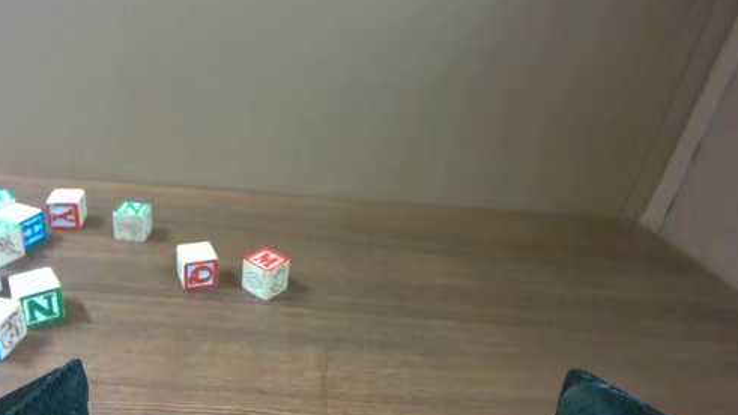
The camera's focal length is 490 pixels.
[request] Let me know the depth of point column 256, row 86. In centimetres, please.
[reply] about 57 cm
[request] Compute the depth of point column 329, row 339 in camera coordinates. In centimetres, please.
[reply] about 39 cm
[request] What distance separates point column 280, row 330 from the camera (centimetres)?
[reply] about 39 cm
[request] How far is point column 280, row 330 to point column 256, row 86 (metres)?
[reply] about 0.31 m
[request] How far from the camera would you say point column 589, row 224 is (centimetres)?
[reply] about 70 cm
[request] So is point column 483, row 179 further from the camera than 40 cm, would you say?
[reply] yep
